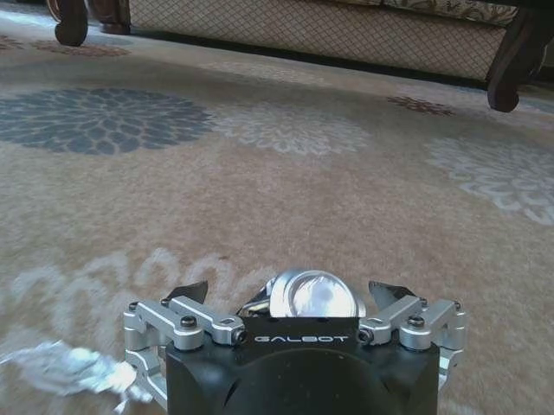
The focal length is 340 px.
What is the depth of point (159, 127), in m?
0.58
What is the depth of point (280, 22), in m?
1.47
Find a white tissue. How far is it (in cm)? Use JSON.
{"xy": [54, 367], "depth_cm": 19.2}
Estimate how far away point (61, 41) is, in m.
1.16
